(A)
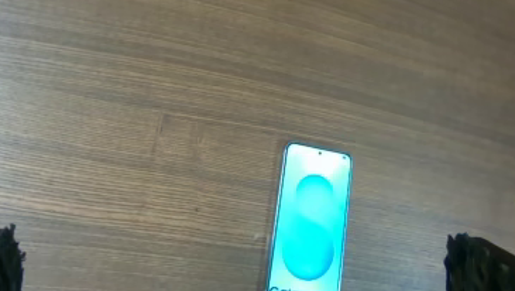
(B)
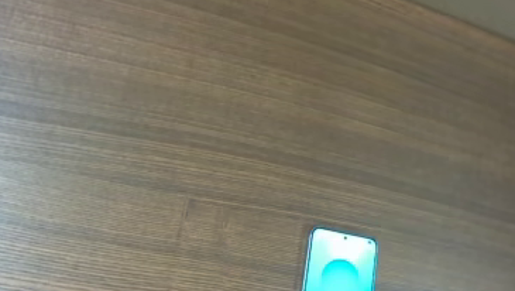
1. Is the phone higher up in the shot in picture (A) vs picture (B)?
yes
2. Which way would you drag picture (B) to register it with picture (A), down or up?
up
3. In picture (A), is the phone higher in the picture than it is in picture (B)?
yes
